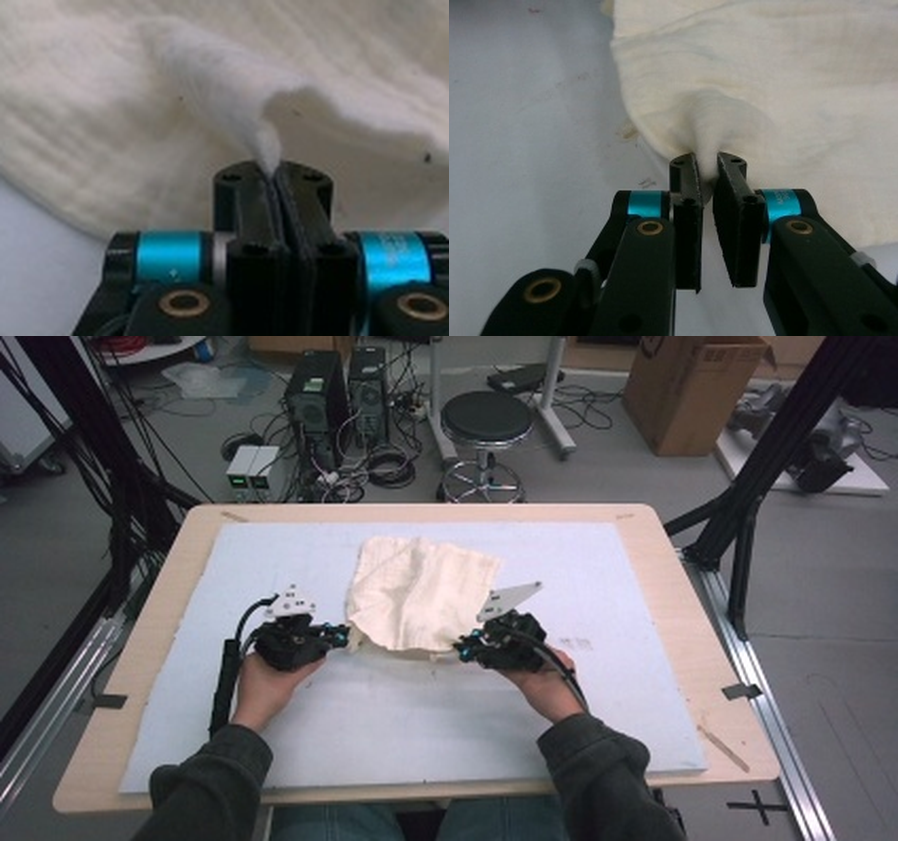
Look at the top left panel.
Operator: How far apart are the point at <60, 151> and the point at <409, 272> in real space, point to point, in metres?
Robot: about 0.114 m
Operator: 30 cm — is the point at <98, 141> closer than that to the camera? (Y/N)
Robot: Y
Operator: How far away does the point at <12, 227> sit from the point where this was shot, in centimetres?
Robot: about 15.8 cm
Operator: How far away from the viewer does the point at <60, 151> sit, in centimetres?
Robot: about 16.8 cm
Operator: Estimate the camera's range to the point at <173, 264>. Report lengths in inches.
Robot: about 3.4 in
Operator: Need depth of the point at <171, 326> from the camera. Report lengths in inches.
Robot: about 2.7 in
